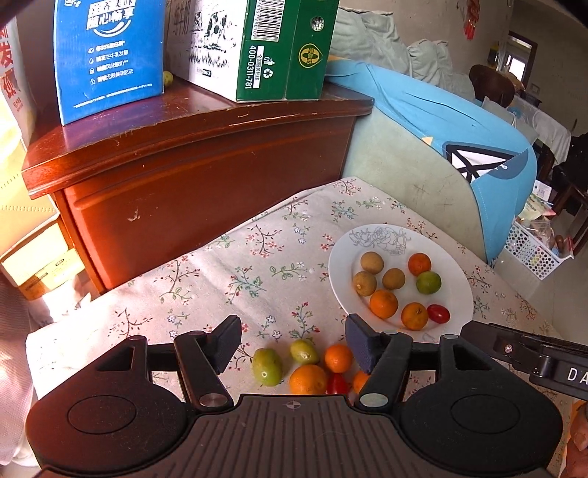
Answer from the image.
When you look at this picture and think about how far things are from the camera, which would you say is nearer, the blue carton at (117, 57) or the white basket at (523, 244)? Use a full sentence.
Of the blue carton at (117, 57) and the white basket at (523, 244), the one in front from the camera's view is the blue carton.
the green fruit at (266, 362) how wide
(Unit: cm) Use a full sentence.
The green fruit at (266, 362) is approximately 2.6 cm in width.
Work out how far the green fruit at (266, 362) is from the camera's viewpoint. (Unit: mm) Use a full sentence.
The distance between the lens and the green fruit at (266, 362) is 222 mm.
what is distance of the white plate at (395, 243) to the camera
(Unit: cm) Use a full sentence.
Measured from the camera, the white plate at (395, 243) is 37.9 cm away.
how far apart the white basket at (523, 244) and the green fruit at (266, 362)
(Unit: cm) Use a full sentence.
Taking depth into account, the white basket at (523, 244) and the green fruit at (266, 362) are 129.9 cm apart.
